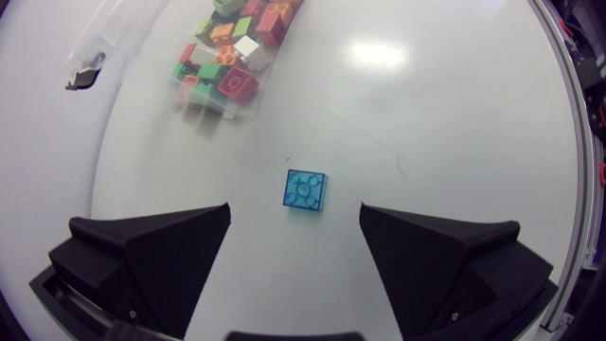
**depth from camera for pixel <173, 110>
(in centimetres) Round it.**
27

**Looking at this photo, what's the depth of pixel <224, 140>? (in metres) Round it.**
0.23

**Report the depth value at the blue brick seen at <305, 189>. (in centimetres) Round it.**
18

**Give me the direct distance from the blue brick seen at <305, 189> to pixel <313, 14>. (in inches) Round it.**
9

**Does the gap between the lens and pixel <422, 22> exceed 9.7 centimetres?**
Yes

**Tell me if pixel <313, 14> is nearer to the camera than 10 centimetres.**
No

